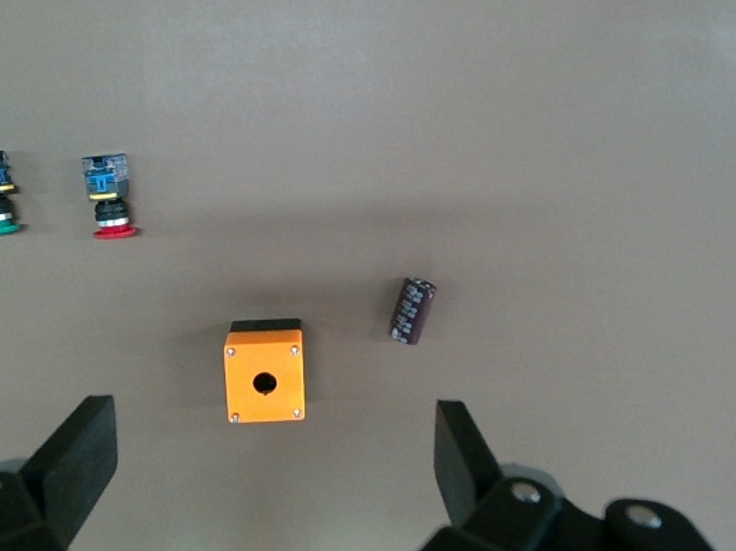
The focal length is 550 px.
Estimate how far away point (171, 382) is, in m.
0.57
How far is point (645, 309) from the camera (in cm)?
57.8
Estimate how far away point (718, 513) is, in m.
0.63
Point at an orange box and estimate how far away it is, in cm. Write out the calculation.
Pixel: (264, 371)
Opposite edges: (262, 321), (266, 421)
Size in the image = √((266 − 262)² + (421 − 321)²) = 100 px
Actual size ≈ 9.5 cm
Distance from the camera = focal length × actual size / size in the image = 550 × 9.5 / 100 = 52.2 cm
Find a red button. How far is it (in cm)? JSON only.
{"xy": [113, 199], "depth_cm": 50.3}
